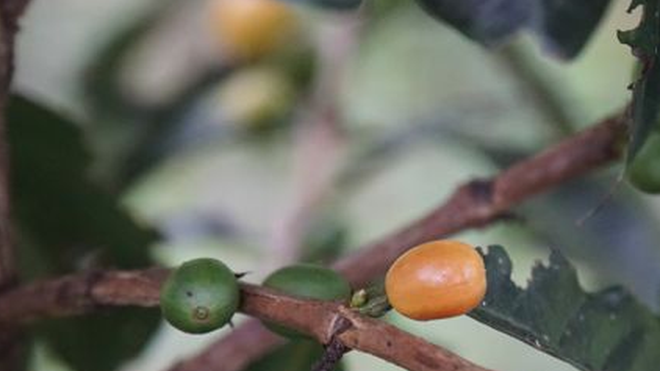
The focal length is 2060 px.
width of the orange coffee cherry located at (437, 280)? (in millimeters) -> ~12 millimeters.
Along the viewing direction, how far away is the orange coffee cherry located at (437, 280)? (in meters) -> ~0.32 meters.
